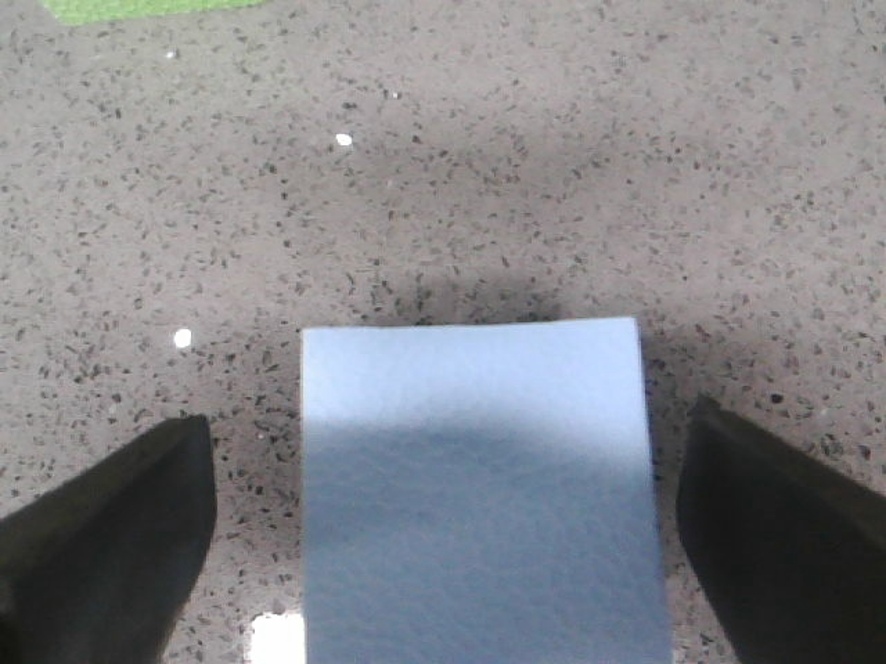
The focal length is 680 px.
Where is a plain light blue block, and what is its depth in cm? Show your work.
Pixel: (481, 531)
Edges: (305, 497), (653, 490)
Size in pixels = √((653 − 305)² + (497 − 490)²) = 348 px
Actual size ≈ 5.8 cm
Distance from the camera = focal length × actual size / size in pixels = 680 × 5.8 / 348 = 11.3 cm
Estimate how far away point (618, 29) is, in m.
0.196
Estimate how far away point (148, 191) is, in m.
0.191
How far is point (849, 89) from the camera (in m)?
0.191
